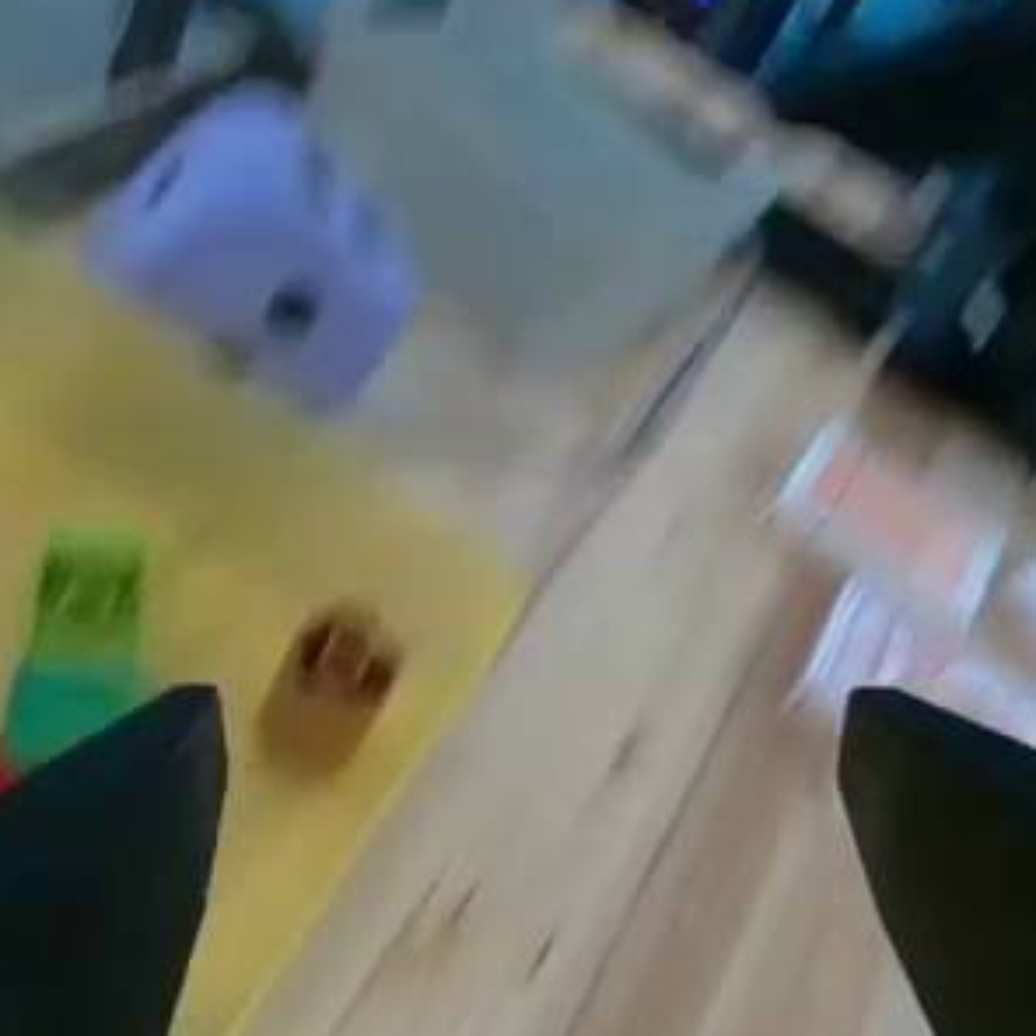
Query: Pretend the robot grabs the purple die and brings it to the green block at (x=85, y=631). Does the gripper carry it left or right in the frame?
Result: left
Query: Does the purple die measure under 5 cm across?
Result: no
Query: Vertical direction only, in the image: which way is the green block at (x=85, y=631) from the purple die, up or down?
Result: down
